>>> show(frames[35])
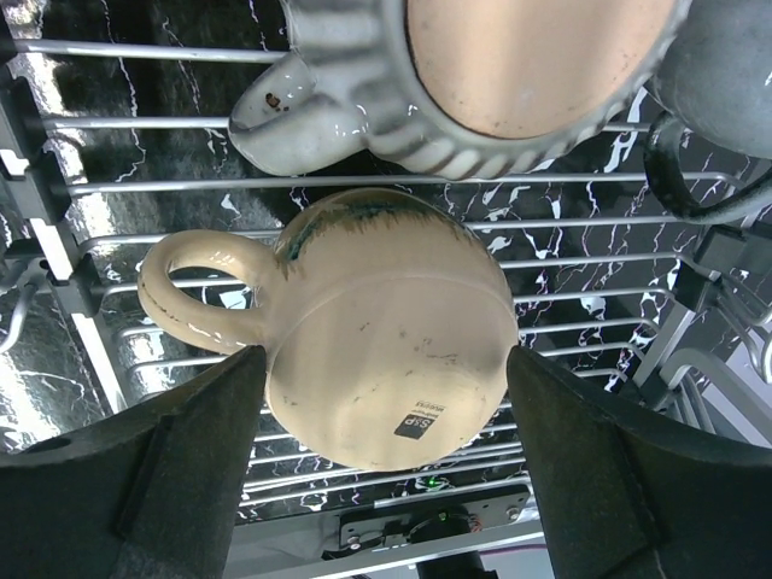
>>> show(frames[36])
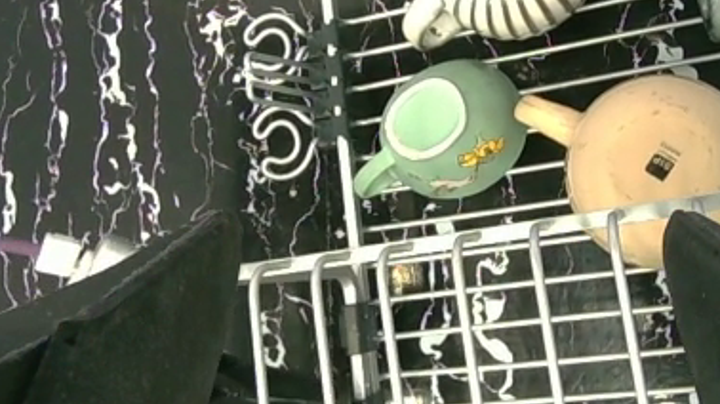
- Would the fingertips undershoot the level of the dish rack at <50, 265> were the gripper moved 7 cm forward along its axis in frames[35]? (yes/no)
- No.
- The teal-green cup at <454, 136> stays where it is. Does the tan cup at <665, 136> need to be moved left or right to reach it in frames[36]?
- Left.
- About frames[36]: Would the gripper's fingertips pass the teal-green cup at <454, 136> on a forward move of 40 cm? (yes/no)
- Yes.
